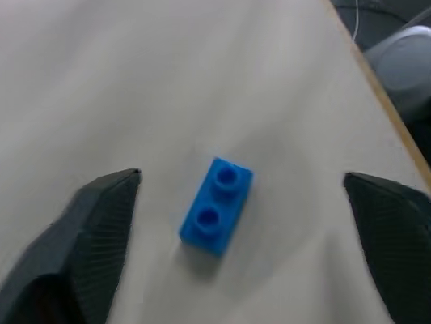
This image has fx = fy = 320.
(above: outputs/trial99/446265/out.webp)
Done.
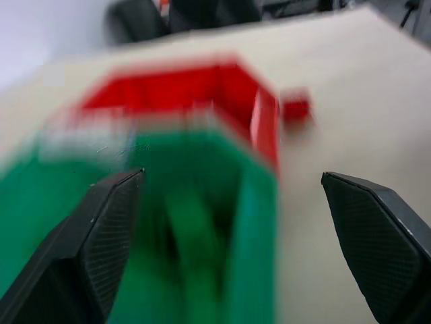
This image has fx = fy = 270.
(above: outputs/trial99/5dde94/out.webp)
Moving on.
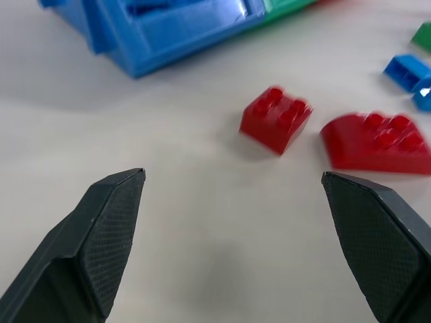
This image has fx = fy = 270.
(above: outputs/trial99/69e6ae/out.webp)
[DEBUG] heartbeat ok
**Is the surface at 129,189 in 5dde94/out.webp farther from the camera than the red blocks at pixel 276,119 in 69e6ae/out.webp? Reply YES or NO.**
NO

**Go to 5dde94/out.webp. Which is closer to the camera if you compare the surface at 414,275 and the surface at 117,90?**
surface at 414,275

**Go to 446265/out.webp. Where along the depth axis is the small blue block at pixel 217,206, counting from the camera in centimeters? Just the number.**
11.5

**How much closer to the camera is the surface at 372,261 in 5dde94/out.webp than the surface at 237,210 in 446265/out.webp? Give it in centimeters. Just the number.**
4.5

